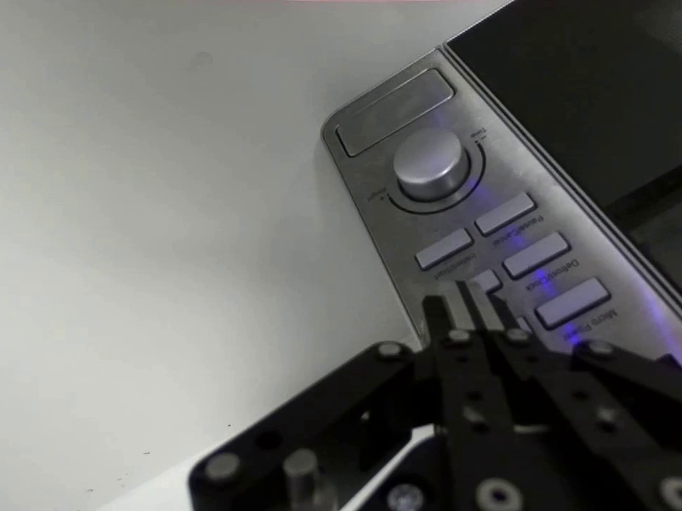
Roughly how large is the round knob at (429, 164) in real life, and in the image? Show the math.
Actual size ≈ 3.0 cm
Opposite edges: (398, 180), (463, 148)
Size in pixels = √((463 − 398)² + (180 − 148)²) = 72 px
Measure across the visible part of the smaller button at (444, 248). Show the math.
Actual size ≈ 2.3 cm
Opposite edges: (418, 263), (468, 235)
Size in pixels = √((468 − 418)² + (263 − 235)²) = 57 px
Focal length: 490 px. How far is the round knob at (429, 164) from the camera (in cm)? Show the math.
Distance from the camera = focal length × actual size / size in pixels = 490 × 3.0 / 72 = 20.4 cm
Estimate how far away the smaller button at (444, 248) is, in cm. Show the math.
Distance from the camera = focal length × actual size / size in pixels = 490 × 2.3 / 57 = 19.8 cm
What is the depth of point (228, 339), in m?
0.40
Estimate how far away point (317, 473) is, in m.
0.09
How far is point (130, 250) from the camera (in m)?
0.30
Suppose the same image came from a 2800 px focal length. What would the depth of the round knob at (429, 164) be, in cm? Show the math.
Distance from the camera = focal length × actual size / size in pixels = 2800 × 3.0 / 72 = 116.7 cm
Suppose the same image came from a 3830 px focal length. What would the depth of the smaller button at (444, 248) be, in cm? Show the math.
Distance from the camera = focal length × actual size / size in pixels = 3830 × 2.3 / 57 = 154.5 cm
